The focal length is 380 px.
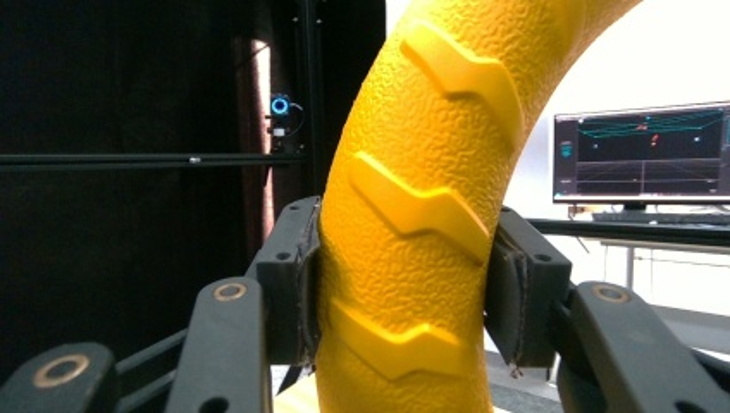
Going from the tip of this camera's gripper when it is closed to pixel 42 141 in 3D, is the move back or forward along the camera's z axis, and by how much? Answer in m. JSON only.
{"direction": "forward", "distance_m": 0.773}

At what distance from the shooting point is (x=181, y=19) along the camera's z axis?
1143mm

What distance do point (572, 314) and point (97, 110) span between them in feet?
3.927

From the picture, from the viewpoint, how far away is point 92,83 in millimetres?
962

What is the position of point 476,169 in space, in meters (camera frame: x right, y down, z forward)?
(0.021, -0.007, 0.070)

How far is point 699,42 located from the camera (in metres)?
1.245

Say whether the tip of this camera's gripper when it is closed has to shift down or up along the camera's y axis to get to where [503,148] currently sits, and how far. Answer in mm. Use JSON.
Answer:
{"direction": "up", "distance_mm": 17}

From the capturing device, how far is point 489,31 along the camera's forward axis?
0.217ft

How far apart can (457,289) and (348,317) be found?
22 mm

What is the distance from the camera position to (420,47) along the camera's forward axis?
68 mm

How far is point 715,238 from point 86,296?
1527 millimetres

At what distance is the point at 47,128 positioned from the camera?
35.15 inches

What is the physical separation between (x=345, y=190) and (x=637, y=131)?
1.676 meters

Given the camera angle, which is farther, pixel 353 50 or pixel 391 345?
pixel 353 50

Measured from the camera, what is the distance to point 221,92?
1.255m

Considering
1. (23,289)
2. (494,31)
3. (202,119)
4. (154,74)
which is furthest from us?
(202,119)

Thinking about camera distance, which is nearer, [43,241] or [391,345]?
[391,345]

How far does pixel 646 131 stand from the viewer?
136.4 cm

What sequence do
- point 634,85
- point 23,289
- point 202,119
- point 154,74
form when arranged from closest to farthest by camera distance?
point 23,289 < point 154,74 < point 202,119 < point 634,85

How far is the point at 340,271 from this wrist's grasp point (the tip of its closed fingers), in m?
0.038

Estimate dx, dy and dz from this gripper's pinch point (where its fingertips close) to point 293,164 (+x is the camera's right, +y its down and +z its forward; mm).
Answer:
(-288, -171, 1367)

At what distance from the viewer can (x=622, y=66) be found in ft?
4.513

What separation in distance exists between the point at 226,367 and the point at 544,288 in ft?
0.192

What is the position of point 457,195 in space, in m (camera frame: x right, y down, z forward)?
(0.017, -0.002, 0.070)

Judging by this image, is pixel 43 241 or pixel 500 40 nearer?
pixel 500 40

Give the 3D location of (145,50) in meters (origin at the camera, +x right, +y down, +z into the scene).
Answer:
(-0.626, -0.445, 1.062)

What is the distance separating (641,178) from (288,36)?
57.22 inches
